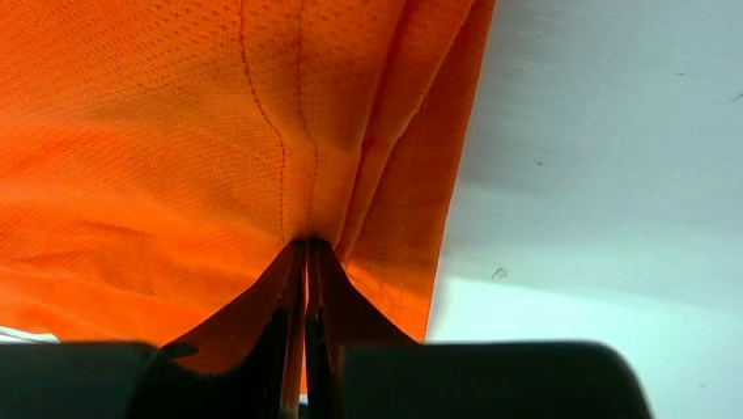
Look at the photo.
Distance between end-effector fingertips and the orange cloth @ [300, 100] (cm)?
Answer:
~6.2 cm
